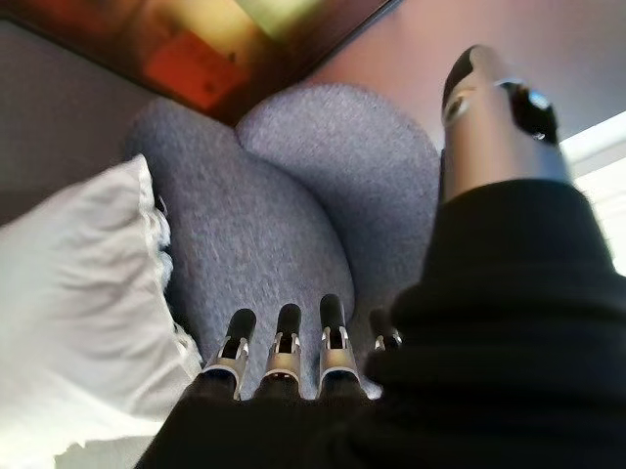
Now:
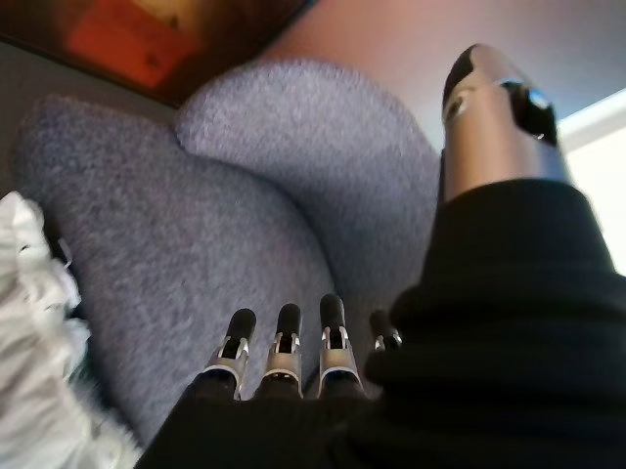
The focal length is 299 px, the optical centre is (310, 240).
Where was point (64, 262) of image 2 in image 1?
[162, 211]
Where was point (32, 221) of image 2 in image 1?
[149, 178]
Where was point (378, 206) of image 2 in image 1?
[394, 210]
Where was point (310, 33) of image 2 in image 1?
[342, 69]
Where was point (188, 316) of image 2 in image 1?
[243, 263]
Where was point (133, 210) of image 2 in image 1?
[211, 182]
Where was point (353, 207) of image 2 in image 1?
[373, 210]
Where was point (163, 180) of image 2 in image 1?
[229, 166]
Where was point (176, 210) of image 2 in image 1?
[237, 188]
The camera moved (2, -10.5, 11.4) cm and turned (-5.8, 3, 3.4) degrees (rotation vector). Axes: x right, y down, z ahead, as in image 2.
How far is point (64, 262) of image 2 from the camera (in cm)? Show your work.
In image 1: (162, 211)
Lens distortion: small
Corrected for the turn = (162, 211) rotated by (5.8, -3, -3.4) degrees = (137, 189)
Parallax in x = 137 − 64 = 73 px
Pixels from centre = 137 − 310 = -173 px
Depth = (focal length × move right − pixels from centre × move ahead) ÷ parallax = (299 × 2 − (-173) × 11.4) ÷ 73 = (598 − (-1972.2)) ÷ 73 = 2570.2 ÷ 73 = 35.2 cm
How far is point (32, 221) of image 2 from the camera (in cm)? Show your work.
In image 1: (149, 178)
Lens distortion: small
Corrected for the turn = (149, 178) rotated by (5.8, -3, -3.4) degrees = (119, 154)
Parallax in x = 119 − 32 = 87 px
Pixels from centre = 119 − 310 = -191 px
Depth = (focal length × move right − pixels from centre × move ahead) ÷ parallax = (299 × 2 − (-191) × 11.4) ÷ 87 = (598 − (-2177.4)) ÷ 87 = 2775.4 ÷ 87 = 31.9 cm
